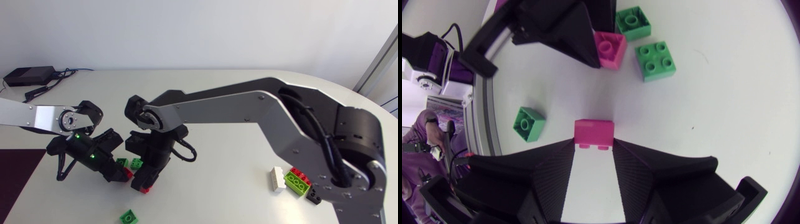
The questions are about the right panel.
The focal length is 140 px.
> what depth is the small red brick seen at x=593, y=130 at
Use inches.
~4.2 in
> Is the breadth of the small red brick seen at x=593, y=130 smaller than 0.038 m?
Yep
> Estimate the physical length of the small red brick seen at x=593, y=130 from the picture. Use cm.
~3.0 cm
